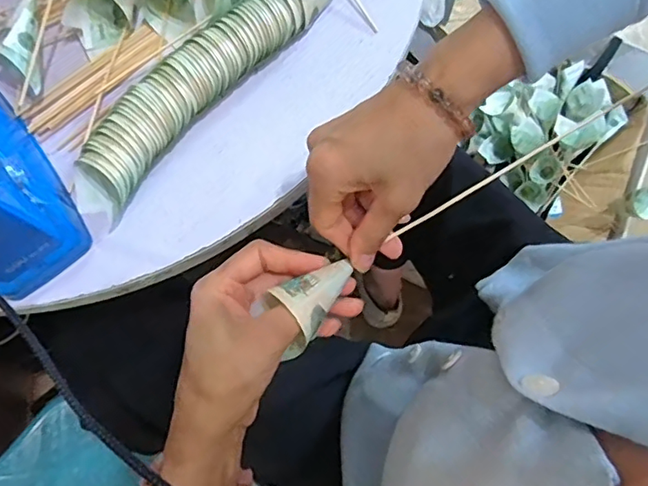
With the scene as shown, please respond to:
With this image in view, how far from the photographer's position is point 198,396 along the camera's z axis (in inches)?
11.54

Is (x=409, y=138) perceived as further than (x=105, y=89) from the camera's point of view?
No

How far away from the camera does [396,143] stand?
0.917 ft

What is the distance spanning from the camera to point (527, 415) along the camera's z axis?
0.232 m

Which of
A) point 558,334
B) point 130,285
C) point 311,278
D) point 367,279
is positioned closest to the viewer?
point 558,334

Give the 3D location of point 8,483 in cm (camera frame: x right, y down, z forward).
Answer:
(-35.4, 26.9, 60.2)

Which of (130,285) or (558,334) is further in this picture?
(130,285)

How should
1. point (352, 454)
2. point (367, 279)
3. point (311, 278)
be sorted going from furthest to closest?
point (367, 279), point (352, 454), point (311, 278)

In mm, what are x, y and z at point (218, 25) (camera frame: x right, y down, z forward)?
(-77, -157, 379)

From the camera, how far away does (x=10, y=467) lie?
23.94 inches

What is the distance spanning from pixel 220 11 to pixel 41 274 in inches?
8.96

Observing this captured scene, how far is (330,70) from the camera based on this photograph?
1.353 ft

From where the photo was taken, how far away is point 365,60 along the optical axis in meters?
0.417

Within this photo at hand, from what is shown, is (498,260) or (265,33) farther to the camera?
(498,260)

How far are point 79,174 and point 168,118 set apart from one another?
0.076 m

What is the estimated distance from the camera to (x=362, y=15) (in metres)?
0.421

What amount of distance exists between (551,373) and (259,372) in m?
0.149

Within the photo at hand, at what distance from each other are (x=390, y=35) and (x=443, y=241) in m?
0.266

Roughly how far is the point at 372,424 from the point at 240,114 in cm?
27.4

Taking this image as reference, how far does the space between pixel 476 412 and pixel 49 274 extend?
28.5 centimetres

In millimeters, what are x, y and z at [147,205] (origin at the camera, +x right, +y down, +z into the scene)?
(-130, -28, 389)

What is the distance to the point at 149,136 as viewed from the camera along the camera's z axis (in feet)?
1.198

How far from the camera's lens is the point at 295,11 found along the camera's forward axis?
394 mm
